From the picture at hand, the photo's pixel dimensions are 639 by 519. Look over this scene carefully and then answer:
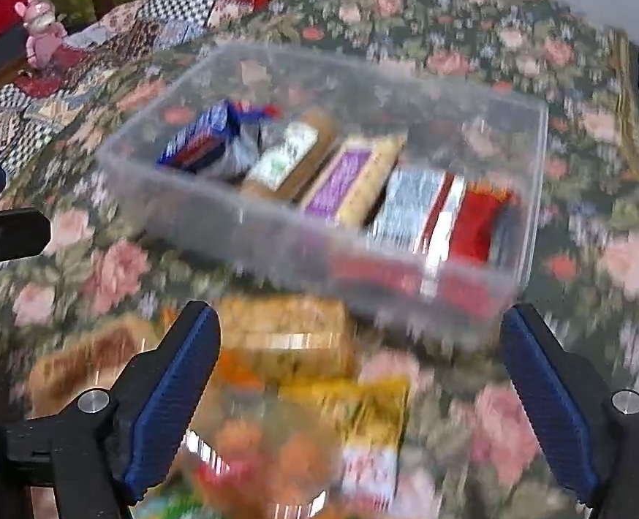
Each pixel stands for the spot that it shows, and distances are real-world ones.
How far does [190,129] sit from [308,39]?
0.347 meters

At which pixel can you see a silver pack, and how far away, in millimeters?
(415, 203), 279 millimeters

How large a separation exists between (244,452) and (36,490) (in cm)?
14.3

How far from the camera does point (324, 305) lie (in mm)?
246

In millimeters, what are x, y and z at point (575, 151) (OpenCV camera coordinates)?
(267, -107, 410)

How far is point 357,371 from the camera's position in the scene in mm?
249

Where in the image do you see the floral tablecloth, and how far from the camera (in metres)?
(591, 167), 0.378 metres

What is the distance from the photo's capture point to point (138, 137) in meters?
0.278

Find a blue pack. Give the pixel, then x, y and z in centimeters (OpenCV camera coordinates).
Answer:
(198, 141), at (-7.4, -6.9, 25.9)

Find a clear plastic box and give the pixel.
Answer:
[238, 218]

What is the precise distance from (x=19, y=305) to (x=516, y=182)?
1.216 feet

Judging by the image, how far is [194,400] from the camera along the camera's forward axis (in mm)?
97

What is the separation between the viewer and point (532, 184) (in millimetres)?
224

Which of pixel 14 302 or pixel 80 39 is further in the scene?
pixel 80 39

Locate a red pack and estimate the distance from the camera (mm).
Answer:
(477,221), 266 mm

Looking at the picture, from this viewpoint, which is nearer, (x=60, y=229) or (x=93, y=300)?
(x=93, y=300)

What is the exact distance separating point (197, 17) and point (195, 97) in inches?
32.85

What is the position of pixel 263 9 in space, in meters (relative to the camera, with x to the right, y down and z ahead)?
(-0.096, -0.392, 0.638)

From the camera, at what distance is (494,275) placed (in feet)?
0.629

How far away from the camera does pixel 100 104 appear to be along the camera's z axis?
46.5 centimetres

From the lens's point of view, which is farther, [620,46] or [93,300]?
[620,46]

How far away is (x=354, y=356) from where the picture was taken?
0.230 m

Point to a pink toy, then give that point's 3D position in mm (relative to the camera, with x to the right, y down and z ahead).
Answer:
(41, 31), at (-732, -545, 889)
